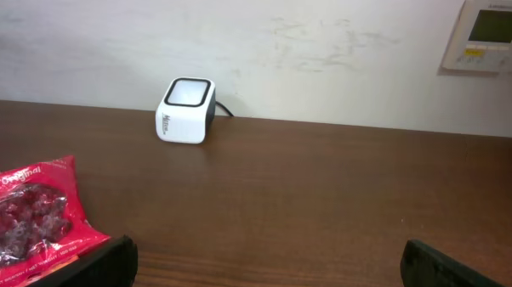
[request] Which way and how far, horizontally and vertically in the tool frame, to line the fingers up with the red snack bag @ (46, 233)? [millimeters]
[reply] left by 207 millimeters and down by 104 millimeters
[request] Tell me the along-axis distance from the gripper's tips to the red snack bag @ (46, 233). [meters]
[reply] 0.126 meters
